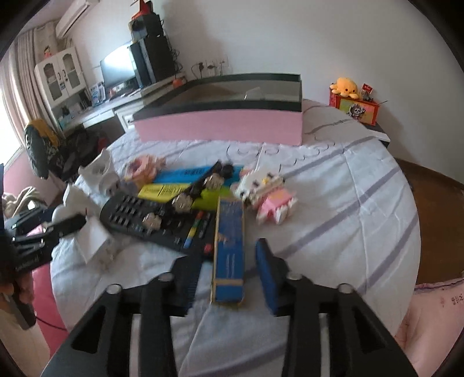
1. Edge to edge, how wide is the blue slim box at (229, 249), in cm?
1.8 centimetres.
